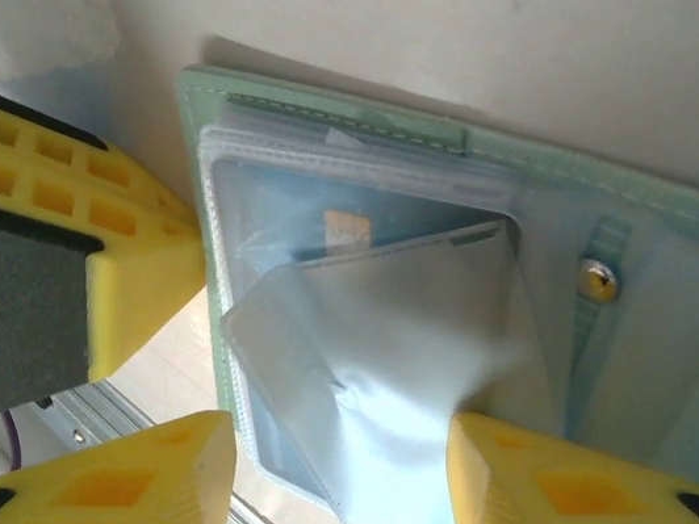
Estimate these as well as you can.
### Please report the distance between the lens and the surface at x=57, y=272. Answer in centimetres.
The camera is 9.4 centimetres from the surface at x=57, y=272.

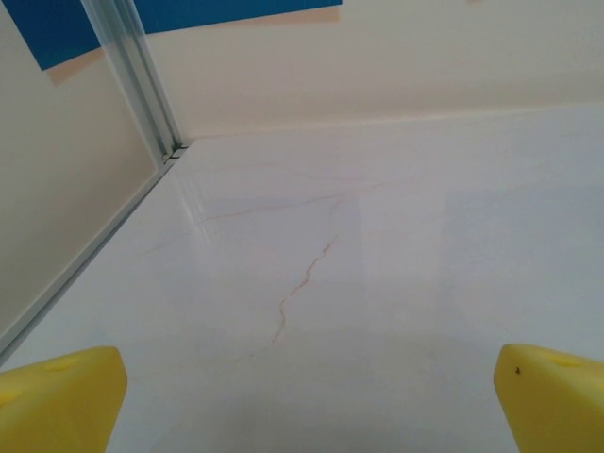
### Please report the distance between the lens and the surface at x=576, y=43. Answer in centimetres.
The camera is 39.7 centimetres from the surface at x=576, y=43.

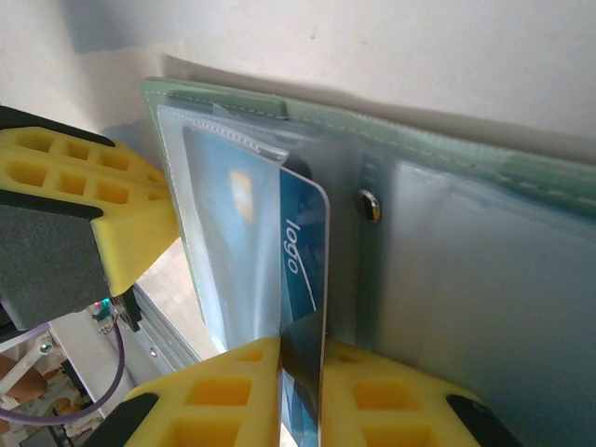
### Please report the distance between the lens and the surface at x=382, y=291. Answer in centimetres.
The camera is 7.8 centimetres from the surface at x=382, y=291.

